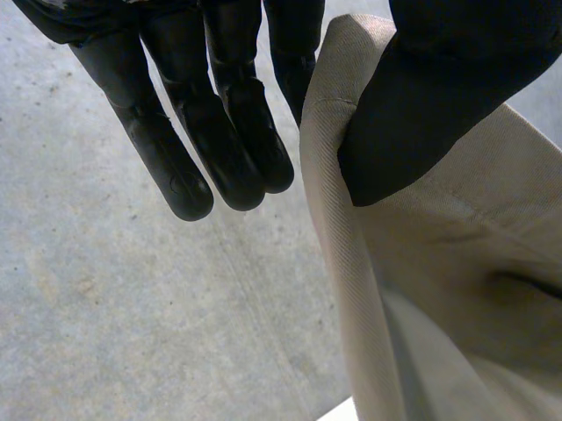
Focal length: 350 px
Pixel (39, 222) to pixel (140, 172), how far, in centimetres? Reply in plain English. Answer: Around 18.7 cm, point to point.
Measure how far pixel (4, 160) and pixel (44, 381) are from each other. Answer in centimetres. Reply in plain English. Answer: It comes to 37.8 cm.
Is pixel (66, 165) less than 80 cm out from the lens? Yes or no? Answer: Yes
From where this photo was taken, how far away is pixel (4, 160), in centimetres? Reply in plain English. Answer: That's 59.0 cm.
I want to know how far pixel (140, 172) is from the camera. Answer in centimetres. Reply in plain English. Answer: The depth is 64.9 cm.
